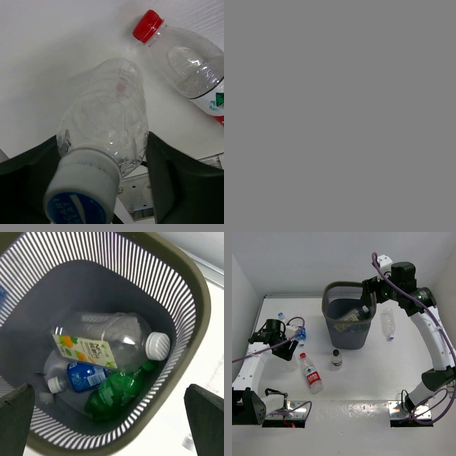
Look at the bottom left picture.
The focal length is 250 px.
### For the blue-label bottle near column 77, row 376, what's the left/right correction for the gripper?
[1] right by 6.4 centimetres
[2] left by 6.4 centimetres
[2]

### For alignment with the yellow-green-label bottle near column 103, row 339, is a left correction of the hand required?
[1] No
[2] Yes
[2]

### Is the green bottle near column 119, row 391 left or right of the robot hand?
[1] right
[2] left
[1]

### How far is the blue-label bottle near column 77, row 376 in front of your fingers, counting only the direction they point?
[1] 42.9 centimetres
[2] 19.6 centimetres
[2]

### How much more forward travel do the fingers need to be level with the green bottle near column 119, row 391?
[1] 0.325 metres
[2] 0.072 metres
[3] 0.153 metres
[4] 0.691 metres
[3]

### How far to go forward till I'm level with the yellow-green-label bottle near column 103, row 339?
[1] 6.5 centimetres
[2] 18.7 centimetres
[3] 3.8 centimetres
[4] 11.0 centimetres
[2]

